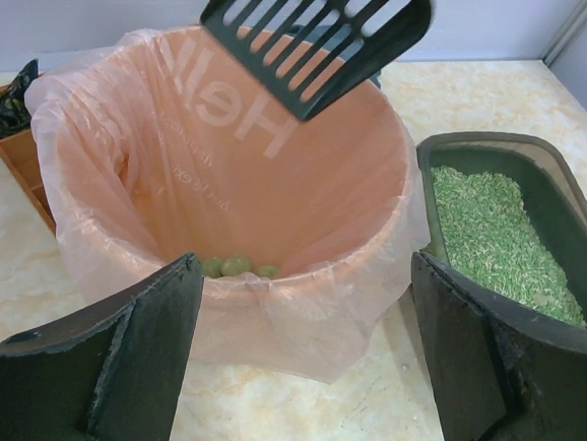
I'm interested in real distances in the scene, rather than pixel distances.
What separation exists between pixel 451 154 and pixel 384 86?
0.23m

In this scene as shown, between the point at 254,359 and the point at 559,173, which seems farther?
the point at 559,173

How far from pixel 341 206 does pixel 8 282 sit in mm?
368

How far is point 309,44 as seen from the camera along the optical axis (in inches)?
9.66

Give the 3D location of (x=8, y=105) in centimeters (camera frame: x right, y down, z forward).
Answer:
(-34.3, -13.9, 47.9)

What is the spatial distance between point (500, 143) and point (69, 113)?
500 millimetres

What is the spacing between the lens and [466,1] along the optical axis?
0.72 m

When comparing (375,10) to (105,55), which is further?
(105,55)

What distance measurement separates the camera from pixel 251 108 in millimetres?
362

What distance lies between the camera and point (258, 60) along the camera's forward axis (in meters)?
0.25

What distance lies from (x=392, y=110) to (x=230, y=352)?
0.682 ft

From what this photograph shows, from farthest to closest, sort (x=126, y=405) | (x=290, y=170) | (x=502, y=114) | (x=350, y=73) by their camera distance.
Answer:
(x=502, y=114), (x=290, y=170), (x=350, y=73), (x=126, y=405)

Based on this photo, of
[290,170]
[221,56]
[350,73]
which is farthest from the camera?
[290,170]

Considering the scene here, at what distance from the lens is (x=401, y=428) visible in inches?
16.15

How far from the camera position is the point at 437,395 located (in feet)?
0.39

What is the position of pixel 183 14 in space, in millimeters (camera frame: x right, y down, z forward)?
(-175, -328, 625)

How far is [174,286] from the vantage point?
0.392ft

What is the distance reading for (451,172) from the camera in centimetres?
58.3

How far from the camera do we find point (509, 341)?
76mm

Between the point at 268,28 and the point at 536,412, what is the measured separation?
0.25m

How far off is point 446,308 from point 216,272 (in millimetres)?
356

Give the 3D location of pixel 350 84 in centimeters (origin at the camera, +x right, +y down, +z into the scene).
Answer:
(3.6, -8.5, 24.6)

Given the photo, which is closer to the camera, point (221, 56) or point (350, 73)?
point (350, 73)
